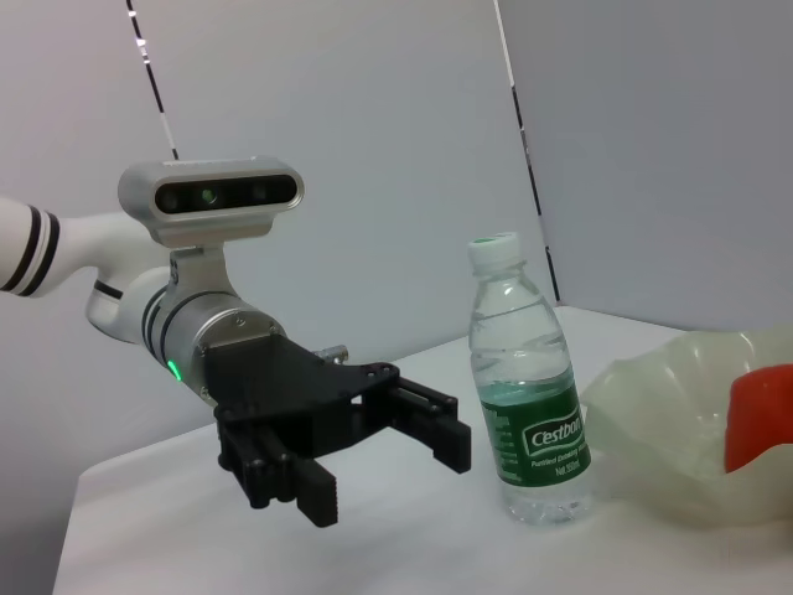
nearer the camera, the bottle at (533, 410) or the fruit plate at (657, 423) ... the bottle
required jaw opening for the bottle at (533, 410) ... 5.9 centimetres
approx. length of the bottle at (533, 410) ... 17.6 centimetres
